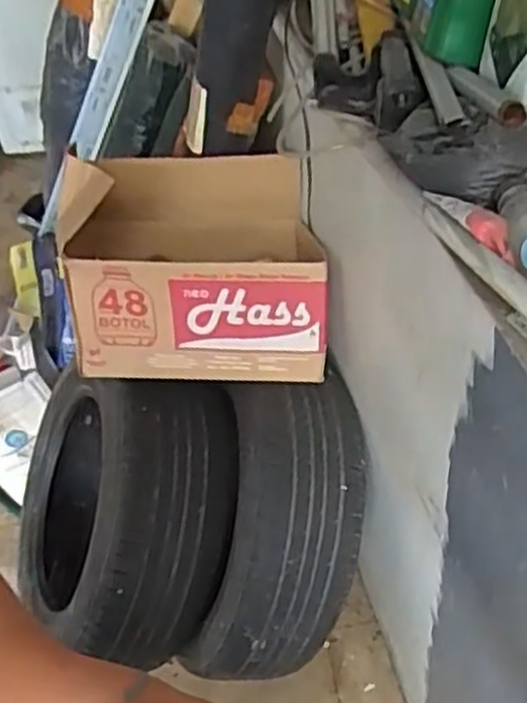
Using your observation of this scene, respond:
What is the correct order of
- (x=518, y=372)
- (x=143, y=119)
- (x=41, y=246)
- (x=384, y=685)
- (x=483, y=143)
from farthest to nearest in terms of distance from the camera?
(x=41, y=246) → (x=143, y=119) → (x=384, y=685) → (x=483, y=143) → (x=518, y=372)

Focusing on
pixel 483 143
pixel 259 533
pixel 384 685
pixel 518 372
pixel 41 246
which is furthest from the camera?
pixel 41 246

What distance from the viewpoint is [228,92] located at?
114.4cm

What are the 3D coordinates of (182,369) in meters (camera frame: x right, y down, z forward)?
(-0.113, 0.035, 1.123)

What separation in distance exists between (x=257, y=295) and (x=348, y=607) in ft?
2.317

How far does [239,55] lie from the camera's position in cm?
110.7

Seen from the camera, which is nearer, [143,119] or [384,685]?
[384,685]

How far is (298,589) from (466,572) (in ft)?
0.951

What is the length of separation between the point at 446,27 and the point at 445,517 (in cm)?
52.3

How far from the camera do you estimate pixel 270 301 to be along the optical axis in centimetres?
107.2

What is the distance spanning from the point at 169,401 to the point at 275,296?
228 mm

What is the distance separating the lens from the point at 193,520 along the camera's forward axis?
109.5 centimetres

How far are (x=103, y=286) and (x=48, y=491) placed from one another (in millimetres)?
564

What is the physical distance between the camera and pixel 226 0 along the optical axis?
1062 millimetres

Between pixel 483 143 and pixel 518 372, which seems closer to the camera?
pixel 518 372

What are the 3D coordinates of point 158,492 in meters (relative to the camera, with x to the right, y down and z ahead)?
(-0.152, 0.216, 1.113)

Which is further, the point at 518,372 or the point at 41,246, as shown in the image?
the point at 41,246

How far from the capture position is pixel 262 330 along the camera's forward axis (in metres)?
1.092

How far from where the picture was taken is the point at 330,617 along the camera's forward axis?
108.0 centimetres

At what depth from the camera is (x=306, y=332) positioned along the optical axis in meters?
1.098

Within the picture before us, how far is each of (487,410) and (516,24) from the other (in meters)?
0.322

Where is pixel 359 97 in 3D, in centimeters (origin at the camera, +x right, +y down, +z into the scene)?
(11.0, -26.7, 84.0)

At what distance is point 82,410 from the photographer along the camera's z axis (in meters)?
1.456
